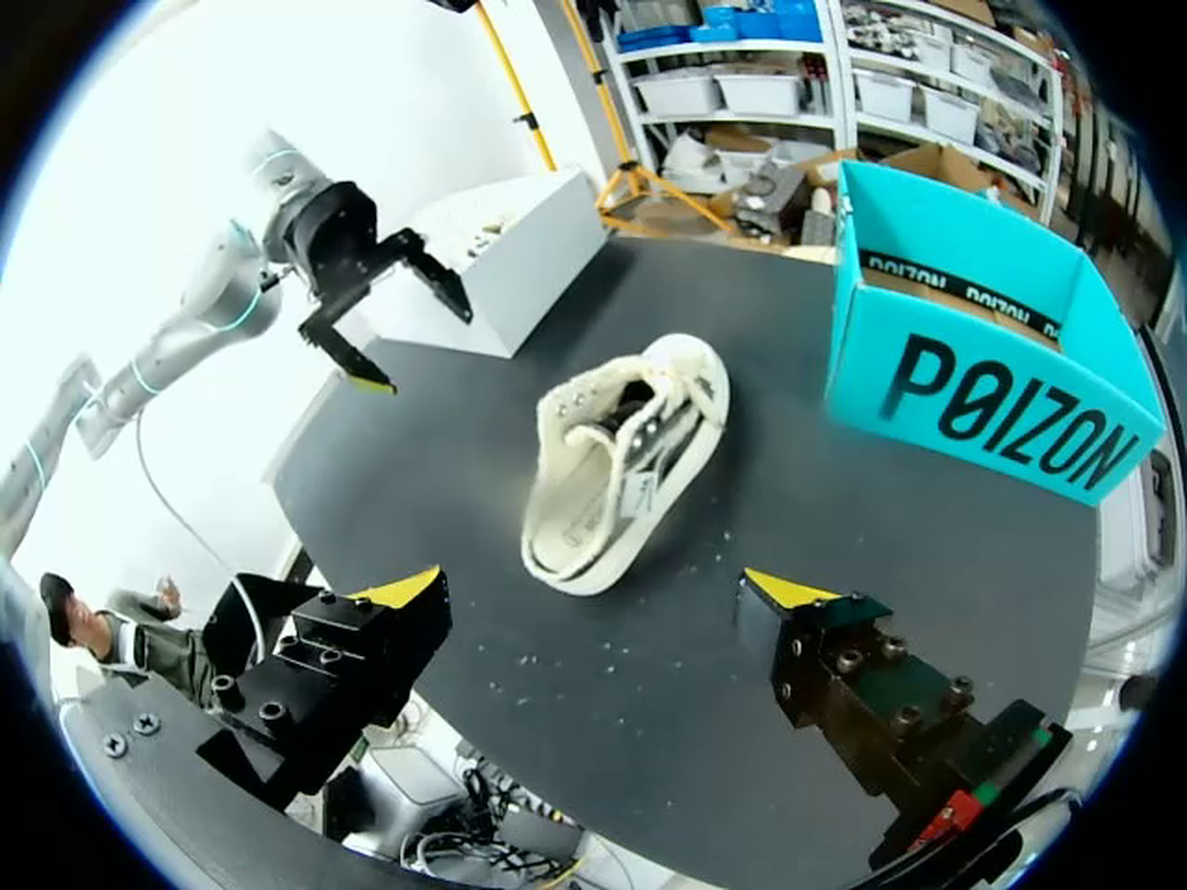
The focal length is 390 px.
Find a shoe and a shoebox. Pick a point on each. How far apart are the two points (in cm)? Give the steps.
Shoe: at (627, 431), depth ≈ 25.7 cm
Shoebox: at (522, 236), depth ≈ 44.8 cm
Offset across the image ≈ 28.1 cm
Depth offset = 44.8 − 25.7 = 19.1 cm
Straight-line distance = √(offset across the image² + depth offset²) = √(28.1² + 19.1²) = 34.0 cm
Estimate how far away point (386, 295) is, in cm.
50.6
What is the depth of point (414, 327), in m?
0.559
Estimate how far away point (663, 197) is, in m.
2.114
